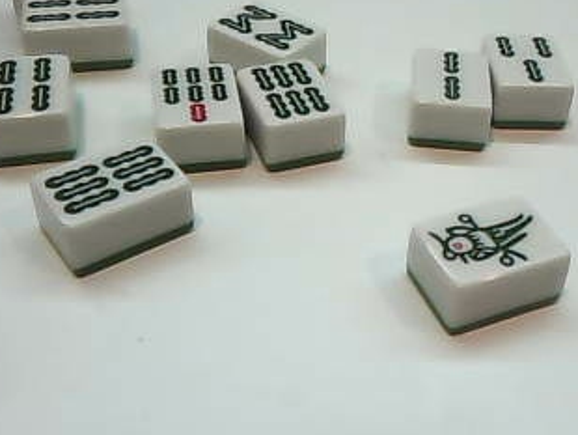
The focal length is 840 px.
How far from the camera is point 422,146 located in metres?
0.341

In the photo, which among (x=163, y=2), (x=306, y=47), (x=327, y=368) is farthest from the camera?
(x=163, y=2)

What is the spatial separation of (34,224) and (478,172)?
0.541 feet

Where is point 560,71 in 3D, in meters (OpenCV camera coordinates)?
(0.114, -0.061, 0.345)

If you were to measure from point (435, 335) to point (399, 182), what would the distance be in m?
0.077

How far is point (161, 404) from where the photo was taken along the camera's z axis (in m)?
0.248

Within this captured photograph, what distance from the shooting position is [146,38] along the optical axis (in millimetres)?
407

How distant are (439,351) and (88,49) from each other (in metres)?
0.210

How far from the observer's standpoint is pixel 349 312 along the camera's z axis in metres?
0.273

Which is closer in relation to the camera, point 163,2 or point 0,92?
point 0,92

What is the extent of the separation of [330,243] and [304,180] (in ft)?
0.120

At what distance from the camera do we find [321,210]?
0.311 meters

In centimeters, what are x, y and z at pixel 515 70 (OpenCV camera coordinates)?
(9.5, -6.2, 34.6)

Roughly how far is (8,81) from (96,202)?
85mm

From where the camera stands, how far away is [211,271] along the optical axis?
0.288 m

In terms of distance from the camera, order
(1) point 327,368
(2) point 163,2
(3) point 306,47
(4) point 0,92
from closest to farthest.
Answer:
(1) point 327,368 < (4) point 0,92 < (3) point 306,47 < (2) point 163,2

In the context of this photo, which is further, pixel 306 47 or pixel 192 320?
pixel 306 47

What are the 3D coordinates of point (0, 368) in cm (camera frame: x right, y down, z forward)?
(-8.3, 4.3, 25.9)

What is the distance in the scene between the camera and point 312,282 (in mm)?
284

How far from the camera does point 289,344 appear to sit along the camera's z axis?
264mm

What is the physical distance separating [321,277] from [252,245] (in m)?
0.028

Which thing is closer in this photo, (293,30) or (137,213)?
(137,213)

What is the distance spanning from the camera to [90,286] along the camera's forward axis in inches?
11.16
